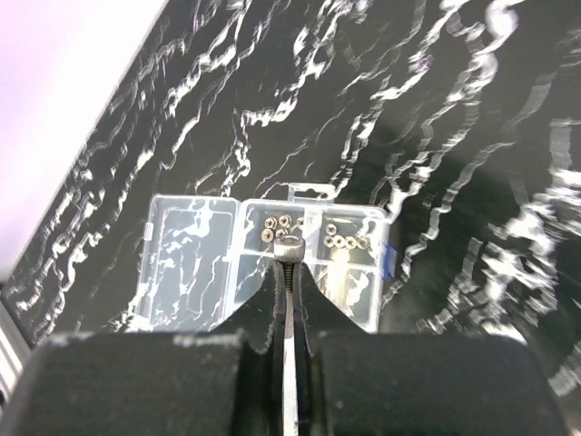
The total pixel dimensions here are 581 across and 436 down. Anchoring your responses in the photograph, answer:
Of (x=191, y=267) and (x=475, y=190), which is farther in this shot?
(x=191, y=267)

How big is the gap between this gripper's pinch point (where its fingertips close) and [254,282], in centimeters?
21.6

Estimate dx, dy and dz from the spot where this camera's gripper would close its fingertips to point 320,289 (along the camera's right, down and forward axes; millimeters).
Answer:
(26, 42, 177)

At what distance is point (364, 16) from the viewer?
346 mm

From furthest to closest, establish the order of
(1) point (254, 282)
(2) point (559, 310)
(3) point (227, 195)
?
1. (3) point (227, 195)
2. (1) point (254, 282)
3. (2) point (559, 310)

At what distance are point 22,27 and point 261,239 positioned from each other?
0.360 metres

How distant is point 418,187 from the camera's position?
0.306 m

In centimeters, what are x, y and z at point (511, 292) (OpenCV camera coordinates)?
(16.6, 5.4, 26.9)

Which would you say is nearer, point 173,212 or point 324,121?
point 324,121

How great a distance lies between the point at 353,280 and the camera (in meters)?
0.316

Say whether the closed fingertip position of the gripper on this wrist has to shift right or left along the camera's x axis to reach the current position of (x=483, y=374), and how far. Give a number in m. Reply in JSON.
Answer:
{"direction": "right", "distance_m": 0.018}

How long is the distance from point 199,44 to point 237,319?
0.427 metres

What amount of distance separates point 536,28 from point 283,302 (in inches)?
12.78

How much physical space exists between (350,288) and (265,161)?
6.12 inches

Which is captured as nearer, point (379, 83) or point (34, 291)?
point (379, 83)

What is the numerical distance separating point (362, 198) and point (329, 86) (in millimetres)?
119

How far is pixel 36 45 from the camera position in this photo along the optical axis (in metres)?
0.412

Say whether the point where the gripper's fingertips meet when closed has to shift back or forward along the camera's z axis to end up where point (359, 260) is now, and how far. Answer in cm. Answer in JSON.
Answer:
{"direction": "forward", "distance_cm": 16.8}

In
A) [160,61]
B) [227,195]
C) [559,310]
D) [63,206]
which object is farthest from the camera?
[63,206]

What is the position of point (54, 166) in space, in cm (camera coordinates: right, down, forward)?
(-34.6, -8.0, 50.7)

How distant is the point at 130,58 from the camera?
47.4cm

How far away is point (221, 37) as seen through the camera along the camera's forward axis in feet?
1.360

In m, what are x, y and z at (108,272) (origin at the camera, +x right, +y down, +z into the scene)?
(-0.232, 0.063, 0.441)

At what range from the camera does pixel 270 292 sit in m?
0.105

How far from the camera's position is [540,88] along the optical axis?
0.278 m

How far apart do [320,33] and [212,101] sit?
0.457ft

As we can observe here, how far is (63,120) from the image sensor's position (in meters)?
0.480
